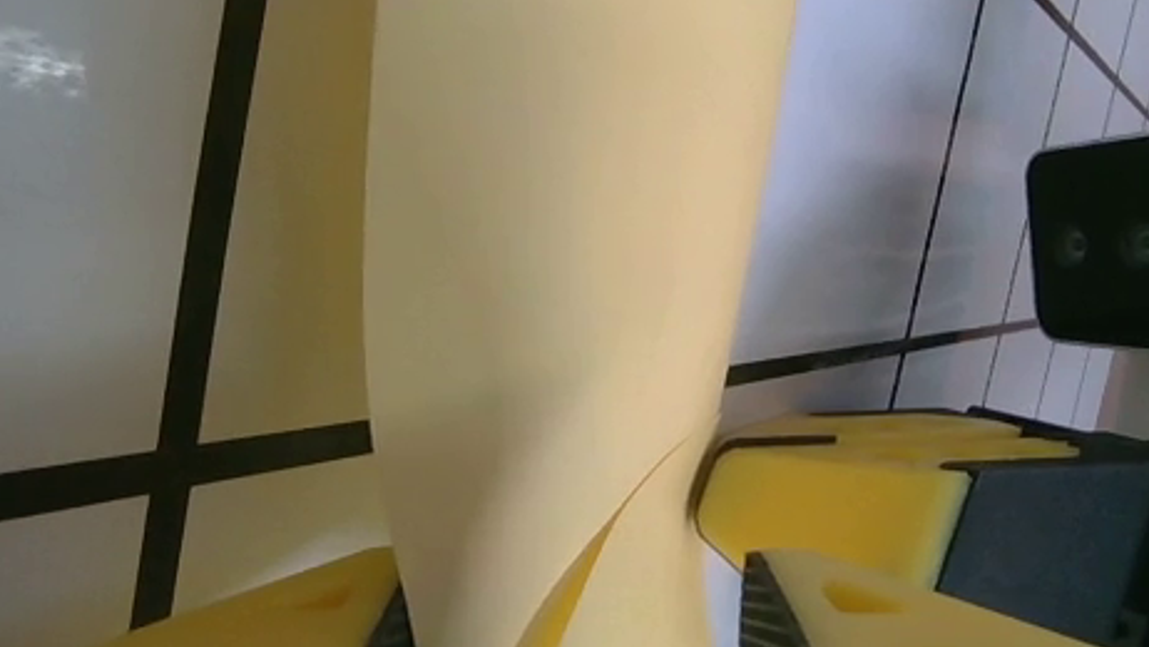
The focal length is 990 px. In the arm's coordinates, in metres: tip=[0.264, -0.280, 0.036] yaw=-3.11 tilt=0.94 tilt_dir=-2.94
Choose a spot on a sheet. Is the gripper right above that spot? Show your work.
Sheet: pixel (583, 130)
Spot straight below the gripper: (425, 512)
Offset right in the image: about 0.029 m
Offset up in the image: about 0.037 m
Image right, in the arm's axes = (cos(yaw), sin(yaw)) = (cos(-3.11), sin(-3.11)) = (-1.000, -0.032)
Image up, in the arm's axes = (-sin(yaw), cos(yaw)) = (0.032, -1.000)
Move = offset right * image right + offset up * image up = 0.029 * (-1.000, -0.032) + 0.037 * (0.032, -1.000) = (-0.028, -0.038) m
New position = tip + move = (0.264, -0.280) + (-0.028, -0.038) = (0.236, -0.318) m
Length of the move = sqrt((-0.028)^2 + (-0.038)^2) = 0.047 m
Lined up (within 0.02 m)? 0.047 >= 0.02, so no
